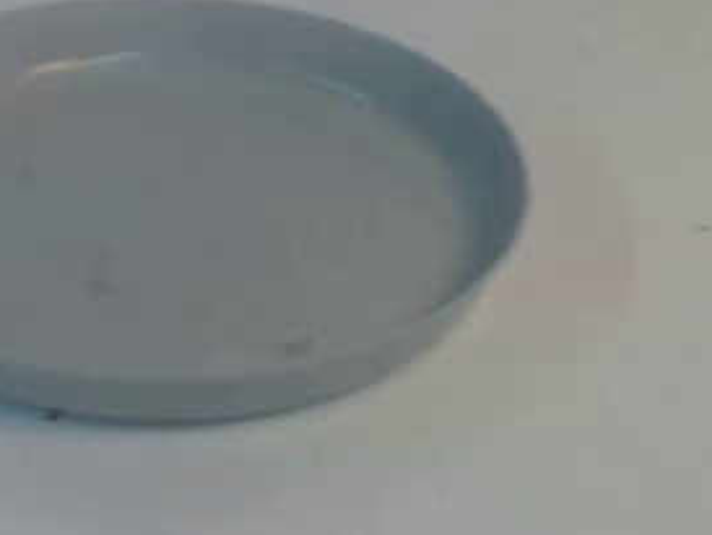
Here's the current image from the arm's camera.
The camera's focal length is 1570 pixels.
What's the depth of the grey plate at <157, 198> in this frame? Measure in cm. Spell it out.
forty-three centimetres

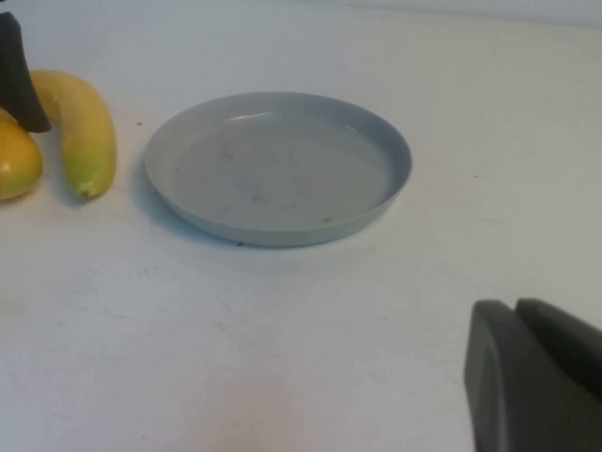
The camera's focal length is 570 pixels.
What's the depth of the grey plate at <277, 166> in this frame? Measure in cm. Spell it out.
forty-three centimetres

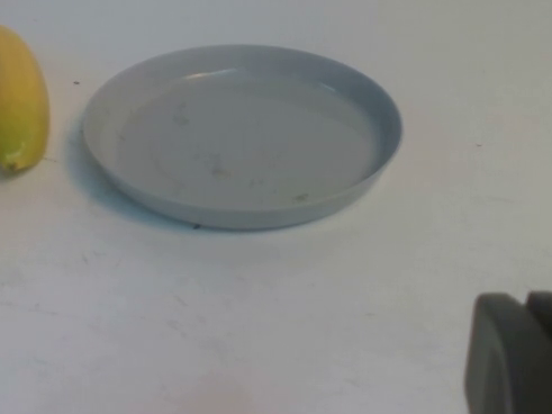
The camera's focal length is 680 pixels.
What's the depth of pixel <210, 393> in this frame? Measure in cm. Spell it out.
twenty-eight centimetres

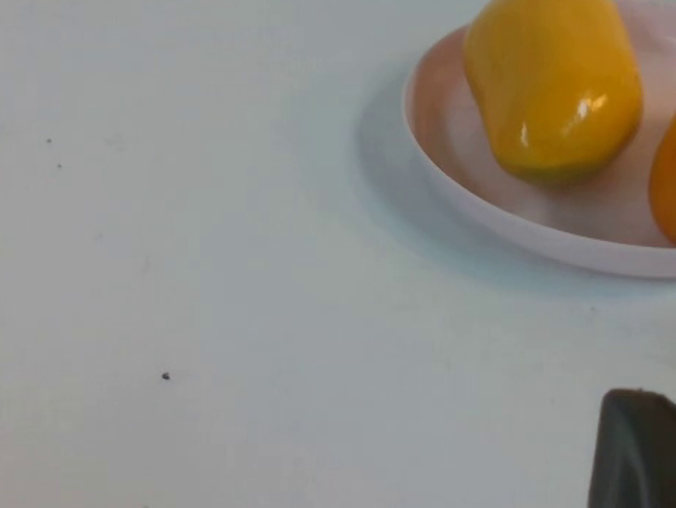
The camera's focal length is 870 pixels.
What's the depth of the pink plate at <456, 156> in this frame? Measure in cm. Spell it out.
thirty-five centimetres

